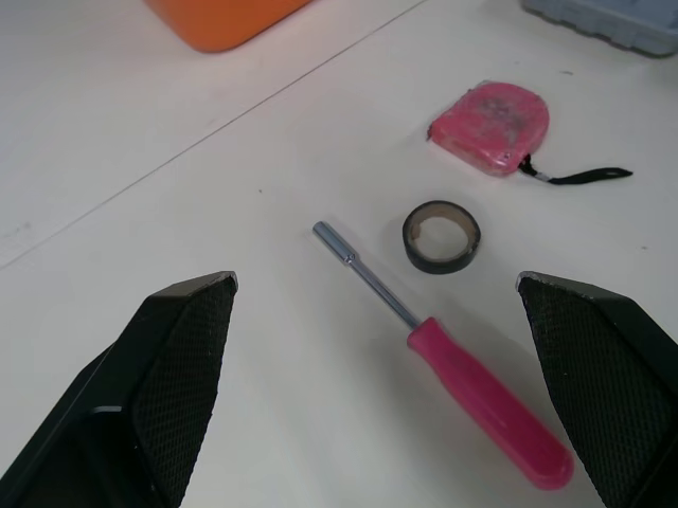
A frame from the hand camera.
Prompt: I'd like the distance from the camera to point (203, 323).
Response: 8.0 centimeters

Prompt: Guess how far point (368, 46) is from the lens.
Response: 34.8 centimeters

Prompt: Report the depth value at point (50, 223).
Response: 30.6 centimeters

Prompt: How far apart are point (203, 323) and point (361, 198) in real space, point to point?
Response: 19.9 centimeters

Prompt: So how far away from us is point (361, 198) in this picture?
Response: 26.9 centimeters

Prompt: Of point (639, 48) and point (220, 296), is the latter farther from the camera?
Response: nope

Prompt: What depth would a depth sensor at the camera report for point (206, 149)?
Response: 31.7 centimeters

